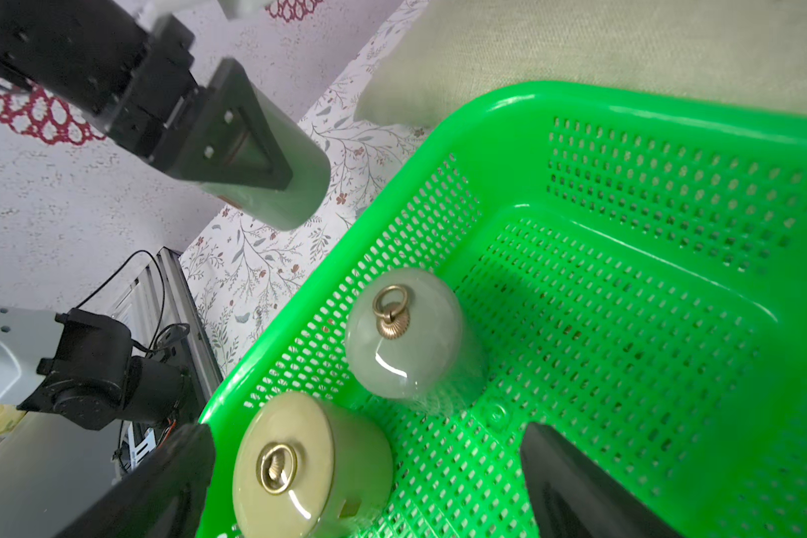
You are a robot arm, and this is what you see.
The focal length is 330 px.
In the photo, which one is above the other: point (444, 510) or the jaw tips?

In the photo, the jaw tips are above point (444, 510).

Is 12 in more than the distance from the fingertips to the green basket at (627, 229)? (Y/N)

Y.

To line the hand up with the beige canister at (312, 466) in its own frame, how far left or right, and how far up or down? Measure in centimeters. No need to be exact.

Shift 3 cm left and 10 cm down.

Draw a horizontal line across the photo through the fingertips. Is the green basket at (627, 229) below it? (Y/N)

N.

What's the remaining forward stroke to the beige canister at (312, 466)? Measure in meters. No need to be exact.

About 0.06 m.

